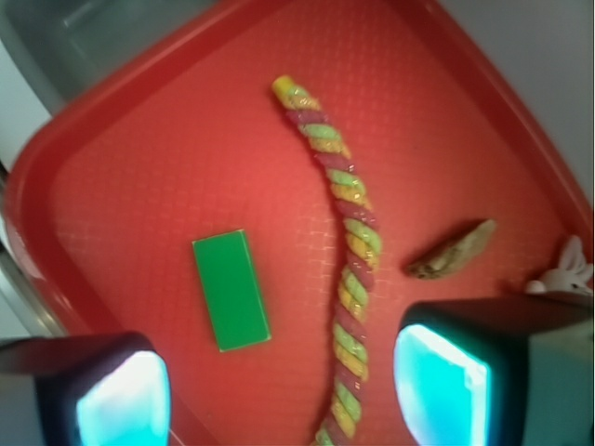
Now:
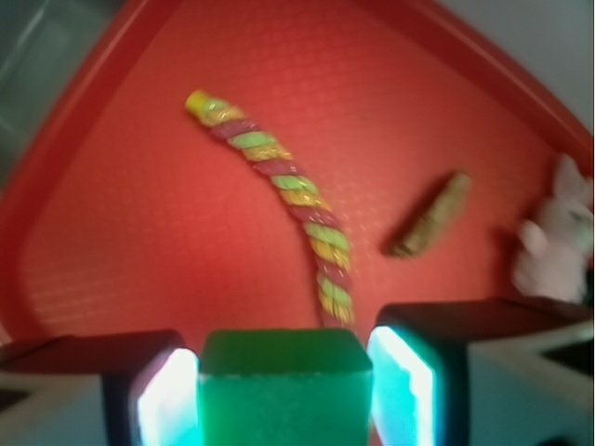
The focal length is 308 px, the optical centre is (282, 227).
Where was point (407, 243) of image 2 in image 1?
[432, 265]
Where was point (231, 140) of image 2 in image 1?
[302, 126]
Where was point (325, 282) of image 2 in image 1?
[351, 277]
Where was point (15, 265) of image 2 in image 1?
[52, 173]
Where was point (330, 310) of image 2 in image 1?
[346, 306]
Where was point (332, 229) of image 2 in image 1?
[371, 229]
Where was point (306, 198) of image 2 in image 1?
[356, 196]
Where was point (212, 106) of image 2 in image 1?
[296, 92]
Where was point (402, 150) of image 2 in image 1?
[442, 185]
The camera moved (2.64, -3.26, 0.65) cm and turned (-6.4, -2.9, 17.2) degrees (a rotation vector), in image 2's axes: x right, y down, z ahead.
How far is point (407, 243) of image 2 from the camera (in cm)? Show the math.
Same point in image 1: (432, 265)
Lens distortion: small
Without the rotation = (432, 265) rotated by (6.4, 2.9, -17.2) degrees = (451, 182)
Shift in y = 182 - 243 = -61 px
Pixels from centre = 182 - 227 = -45 px
Depth = (focal length * move down - pixels from centre * move ahead) / shift = (308 * (-3.26) - (-45) * 0.65) / (-61) = (-1004.08 - (-29.25)) / (-61) = -974.83 / (-61) = 16.0 cm
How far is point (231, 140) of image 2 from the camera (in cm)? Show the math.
Same point in image 1: (302, 126)
Lens distortion: small
Without the rotation = (302, 126) rotated by (6.4, 2.9, -17.2) degrees = (281, 83)
Shift in y = 83 - 140 = -57 px
Pixels from centre = 83 - 227 = -144 px
Depth = (focal length * move down - pixels from centre * move ahead) / shift = (308 * (-3.26) - (-144) * 0.65) / (-57) = (-1004.08 - (-93.6)) / (-57) = -910.48 / (-57) = 16.0 cm
